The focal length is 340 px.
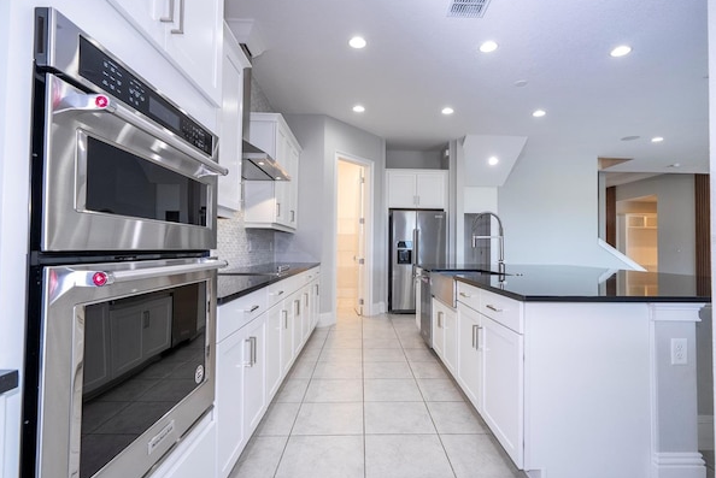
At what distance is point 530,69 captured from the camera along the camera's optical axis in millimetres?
3345

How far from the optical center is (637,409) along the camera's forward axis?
4.83 ft

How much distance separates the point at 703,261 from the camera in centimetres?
759

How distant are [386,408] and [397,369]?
75 centimetres

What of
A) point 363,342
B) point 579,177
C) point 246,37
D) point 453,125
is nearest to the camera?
point 246,37

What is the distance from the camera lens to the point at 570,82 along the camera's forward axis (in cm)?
361

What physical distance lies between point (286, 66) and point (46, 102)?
3.23 meters

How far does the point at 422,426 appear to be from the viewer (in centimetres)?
202

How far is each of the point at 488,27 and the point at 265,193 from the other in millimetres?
2421

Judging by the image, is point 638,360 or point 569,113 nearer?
point 638,360

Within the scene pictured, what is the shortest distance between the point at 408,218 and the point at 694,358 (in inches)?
166

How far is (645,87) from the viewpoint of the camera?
369 cm

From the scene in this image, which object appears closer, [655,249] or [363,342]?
[363,342]

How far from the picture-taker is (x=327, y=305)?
15.2 feet

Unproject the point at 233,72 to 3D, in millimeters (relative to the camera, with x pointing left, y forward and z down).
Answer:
(758, 2081, -1012)

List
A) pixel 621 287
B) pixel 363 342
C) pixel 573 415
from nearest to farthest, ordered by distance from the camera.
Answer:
pixel 573 415, pixel 621 287, pixel 363 342

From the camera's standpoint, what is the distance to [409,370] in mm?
2948

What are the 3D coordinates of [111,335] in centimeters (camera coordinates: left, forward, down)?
(52, 72, 20)

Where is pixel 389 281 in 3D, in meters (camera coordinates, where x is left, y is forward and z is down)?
(-0.53, 5.55, 0.69)

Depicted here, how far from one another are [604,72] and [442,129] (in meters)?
2.19

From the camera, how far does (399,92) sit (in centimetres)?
394

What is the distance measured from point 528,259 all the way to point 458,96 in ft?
12.8

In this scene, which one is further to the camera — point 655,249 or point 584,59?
point 655,249
